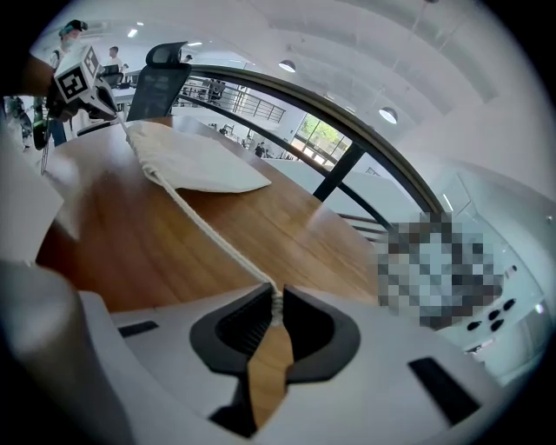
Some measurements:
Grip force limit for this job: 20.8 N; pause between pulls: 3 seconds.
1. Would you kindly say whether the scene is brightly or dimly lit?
Brightly lit
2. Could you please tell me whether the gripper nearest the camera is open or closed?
Closed, pinching a cord
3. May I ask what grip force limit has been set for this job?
The grip force limit is set at 20.8 N.
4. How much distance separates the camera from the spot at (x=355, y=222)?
roughly 80.4 inches
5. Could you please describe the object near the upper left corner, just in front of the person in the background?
A cube with black-and-white square markers
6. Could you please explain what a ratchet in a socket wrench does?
It lets the handle turn the fastener in one direction and swing back freely in the other.
